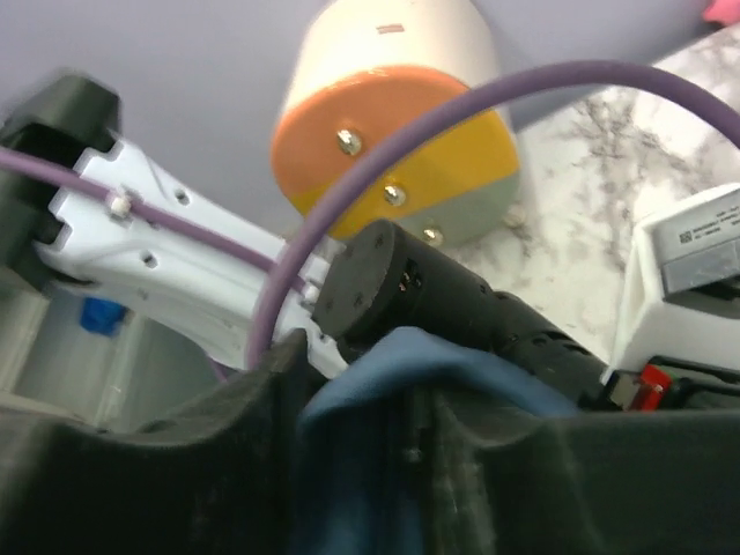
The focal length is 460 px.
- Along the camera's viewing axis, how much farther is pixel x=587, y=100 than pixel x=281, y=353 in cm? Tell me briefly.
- The extra depth of pixel x=587, y=100 over pixel x=281, y=353 is 41.9 centimeters.
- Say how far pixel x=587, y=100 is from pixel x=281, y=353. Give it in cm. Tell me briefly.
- From pixel x=587, y=100 to pixel x=281, y=353 it is 55.4 centimeters.
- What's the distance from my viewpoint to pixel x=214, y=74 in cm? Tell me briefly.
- In camera coordinates, pixel x=214, y=74 has a depth of 53.9 centimeters.
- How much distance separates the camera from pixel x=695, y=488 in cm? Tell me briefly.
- The image puts pixel x=695, y=488 at a depth of 3.2 centimeters.
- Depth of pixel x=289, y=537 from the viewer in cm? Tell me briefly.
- The z-distance from the camera to pixel x=289, y=537 is 10.3 centimeters.
